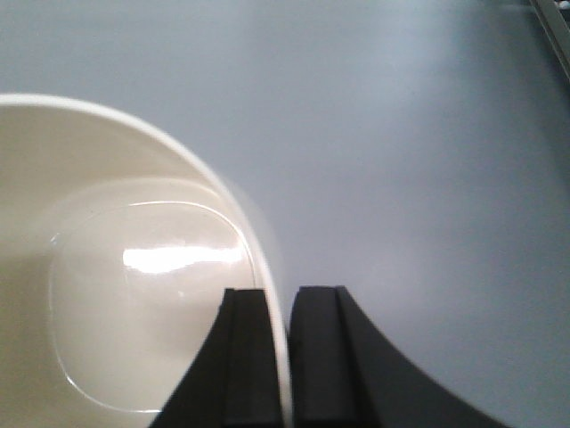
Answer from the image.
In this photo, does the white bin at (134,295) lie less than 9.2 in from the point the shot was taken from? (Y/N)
Y.
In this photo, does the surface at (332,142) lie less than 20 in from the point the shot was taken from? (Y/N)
N.
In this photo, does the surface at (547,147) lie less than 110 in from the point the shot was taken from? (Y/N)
Y.
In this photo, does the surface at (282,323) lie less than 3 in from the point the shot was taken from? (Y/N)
N.
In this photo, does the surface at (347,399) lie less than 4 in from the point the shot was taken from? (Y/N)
Y.
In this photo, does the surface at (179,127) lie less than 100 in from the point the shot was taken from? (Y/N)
Y.
